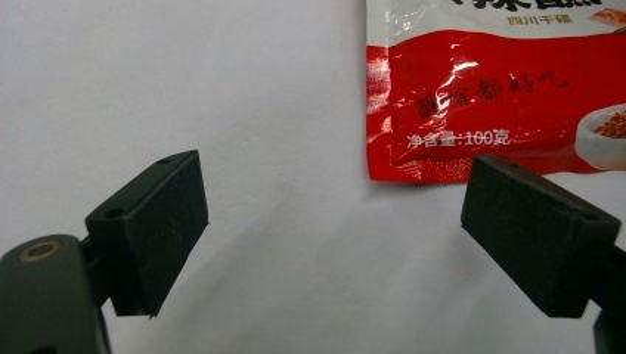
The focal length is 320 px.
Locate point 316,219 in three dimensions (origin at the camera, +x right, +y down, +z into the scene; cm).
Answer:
(0.1, 1.7, 12.7)

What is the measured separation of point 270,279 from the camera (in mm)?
119

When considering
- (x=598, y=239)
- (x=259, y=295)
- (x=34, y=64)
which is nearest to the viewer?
(x=598, y=239)

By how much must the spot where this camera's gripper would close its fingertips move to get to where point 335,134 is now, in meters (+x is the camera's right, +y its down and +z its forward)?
(0.000, -0.021, 0.031)

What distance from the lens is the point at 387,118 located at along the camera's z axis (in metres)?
0.139

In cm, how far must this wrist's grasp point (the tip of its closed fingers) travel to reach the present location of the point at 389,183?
2.9

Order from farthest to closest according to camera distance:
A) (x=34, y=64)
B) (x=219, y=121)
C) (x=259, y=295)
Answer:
1. (x=34, y=64)
2. (x=219, y=121)
3. (x=259, y=295)

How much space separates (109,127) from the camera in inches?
5.98

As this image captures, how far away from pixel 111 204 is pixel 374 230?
0.088 m

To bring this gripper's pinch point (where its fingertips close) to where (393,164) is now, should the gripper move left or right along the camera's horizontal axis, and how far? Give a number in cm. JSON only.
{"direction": "right", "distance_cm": 2.3}

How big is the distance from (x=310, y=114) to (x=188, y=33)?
88 millimetres

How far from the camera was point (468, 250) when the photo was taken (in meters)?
0.119

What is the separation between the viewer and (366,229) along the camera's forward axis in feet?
0.409

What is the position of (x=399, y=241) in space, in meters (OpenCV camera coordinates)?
(0.033, 0.024, 0.122)

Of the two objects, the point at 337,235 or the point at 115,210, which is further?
the point at 337,235

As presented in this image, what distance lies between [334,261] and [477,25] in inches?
4.95

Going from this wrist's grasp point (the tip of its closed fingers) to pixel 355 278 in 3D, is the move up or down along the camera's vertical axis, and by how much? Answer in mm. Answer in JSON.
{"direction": "down", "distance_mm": 35}

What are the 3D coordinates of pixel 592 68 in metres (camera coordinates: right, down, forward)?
(0.118, -0.046, 0.135)

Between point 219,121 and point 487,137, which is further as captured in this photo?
point 219,121

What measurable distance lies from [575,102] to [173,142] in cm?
17.3

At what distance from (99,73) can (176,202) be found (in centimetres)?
12.9

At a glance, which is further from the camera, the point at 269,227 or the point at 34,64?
the point at 34,64

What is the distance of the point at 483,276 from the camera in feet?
0.377

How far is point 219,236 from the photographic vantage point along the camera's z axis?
0.127 meters

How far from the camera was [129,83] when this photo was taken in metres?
0.163

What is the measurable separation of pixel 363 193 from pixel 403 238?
23 millimetres

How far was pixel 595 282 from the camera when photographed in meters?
0.060
